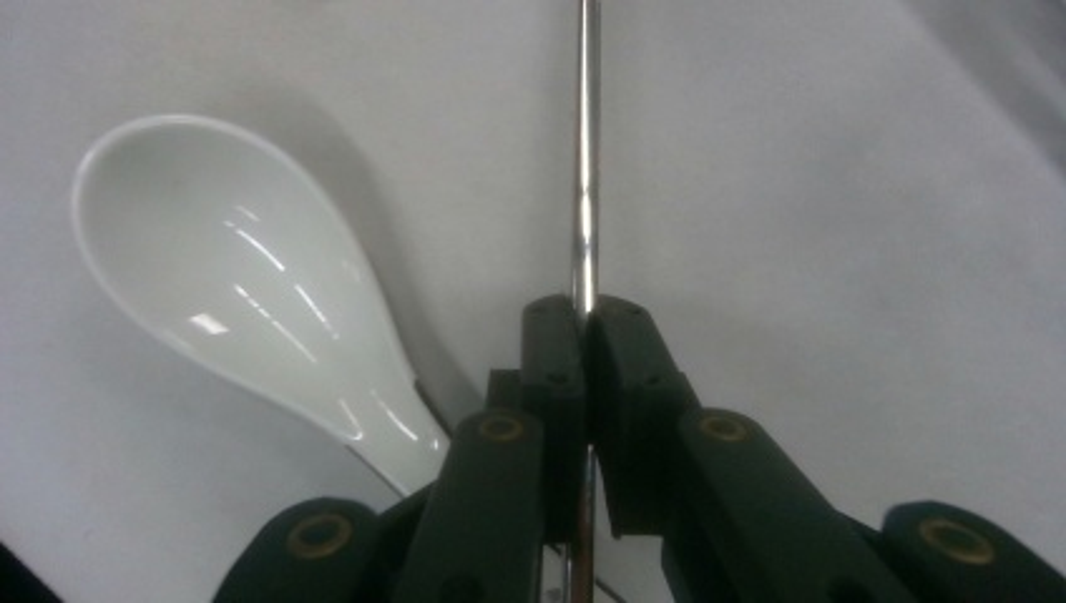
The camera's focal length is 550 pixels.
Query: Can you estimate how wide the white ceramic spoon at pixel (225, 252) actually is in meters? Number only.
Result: 0.040
